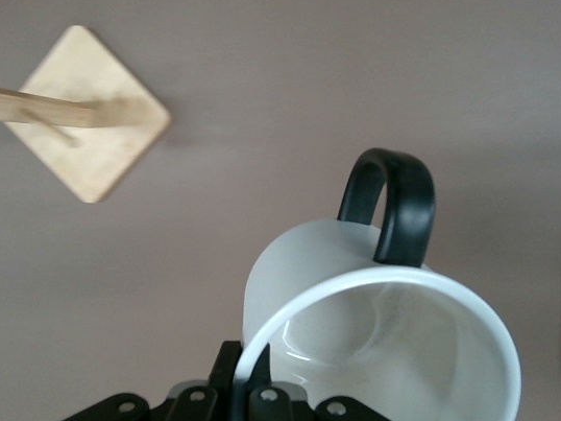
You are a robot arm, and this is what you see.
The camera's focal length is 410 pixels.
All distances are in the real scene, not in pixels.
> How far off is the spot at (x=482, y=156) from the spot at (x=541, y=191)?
8.3 cm
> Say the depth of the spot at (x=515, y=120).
47.5 cm
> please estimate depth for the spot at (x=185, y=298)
53.7 cm
